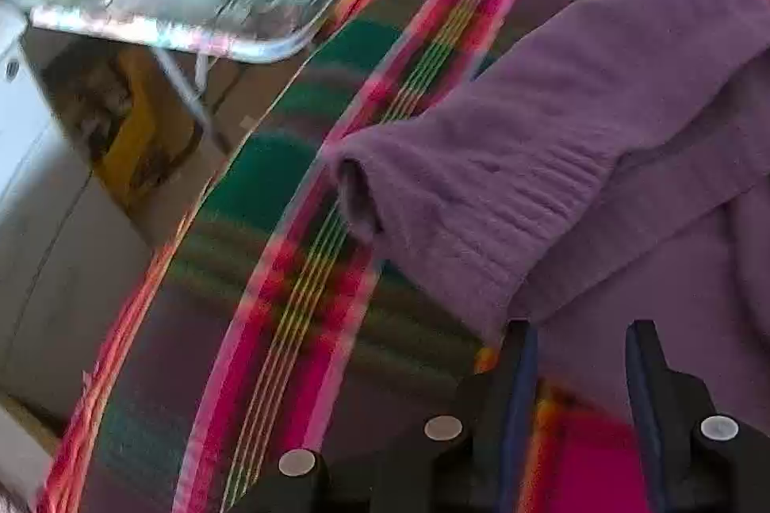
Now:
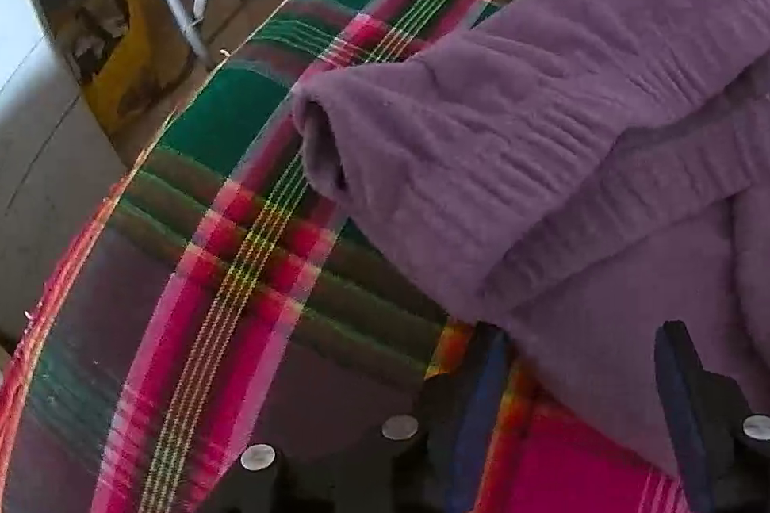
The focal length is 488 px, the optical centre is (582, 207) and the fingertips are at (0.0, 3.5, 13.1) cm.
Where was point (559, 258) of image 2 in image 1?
[576, 275]
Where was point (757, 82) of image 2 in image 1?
[737, 96]
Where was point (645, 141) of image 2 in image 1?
[641, 162]
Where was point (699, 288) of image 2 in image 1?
[705, 289]
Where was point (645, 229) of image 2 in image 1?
[650, 241]
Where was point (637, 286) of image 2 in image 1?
[648, 293]
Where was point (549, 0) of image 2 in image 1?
[541, 46]
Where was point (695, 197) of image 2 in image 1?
[692, 207]
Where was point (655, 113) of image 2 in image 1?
[648, 136]
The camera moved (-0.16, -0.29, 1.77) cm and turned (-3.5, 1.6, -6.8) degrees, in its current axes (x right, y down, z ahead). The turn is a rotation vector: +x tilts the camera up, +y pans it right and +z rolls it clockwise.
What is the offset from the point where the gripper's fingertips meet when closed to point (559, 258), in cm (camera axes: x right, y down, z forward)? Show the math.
In image 1: (576, 275)
Lens distortion: small
With the camera's turn undone = (576, 275) rotated by (3.5, -1.6, 6.8) degrees = (556, 243)
Parallax in y = 243 - 258 = -15 px
Pixels from centre = 243 - 207 = 36 px
Depth = (focal length * move down - pixels from centre * move ahead) / parallax = (488 * (-0.29) - 36 * 1.77) / (-15) = (-141.52 - 63.72) / (-15) = -205.24 / (-15) = 13.7 cm
Right of the camera = (x - centre x) * depth / focal length = (559 - 582) * 13.7 / 488 = -0.6 cm
Down from the camera = (y - centre y) * depth / focal length = (258 - 207) * 13.7 / 488 = 1.4 cm
From the fingertips = (right, down, depth) - fingertips = (-0.6, 1.4, 13.7) - (0.0, 3.5, 13.1) = (-0.6, -2.1, 0.6) cm
If I closed now, would that point be between the fingertips? maybe
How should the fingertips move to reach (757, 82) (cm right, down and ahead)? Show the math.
In image 1: (737, 96)
Lens distortion: too large to triangulate
Depth ≈ 15.7 cm
Right of the camera ≈ 6.0 cm
Down from the camera ≈ -4.3 cm
From the fingertips = (right, down, depth) - fingertips = (6.0, -4.3, 15.7) - (0.0, 3.5, 13.1) = (6.0, -7.8, 2.6) cm
If I closed now, would that point be between the fingertips? no
